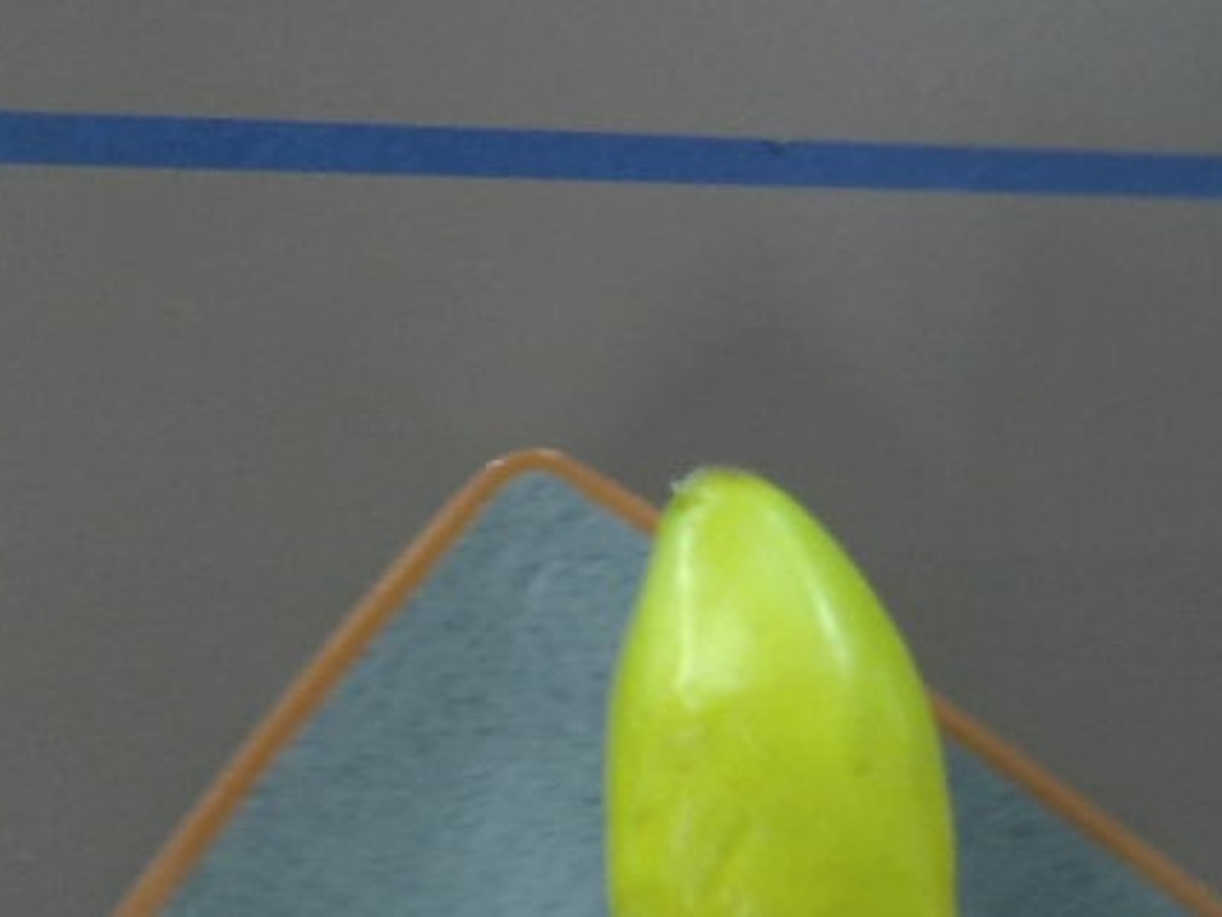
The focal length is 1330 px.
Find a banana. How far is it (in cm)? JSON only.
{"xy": [780, 791], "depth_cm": 15.2}
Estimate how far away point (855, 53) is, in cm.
28.5
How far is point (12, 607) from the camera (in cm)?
24.4
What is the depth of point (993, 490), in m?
0.28
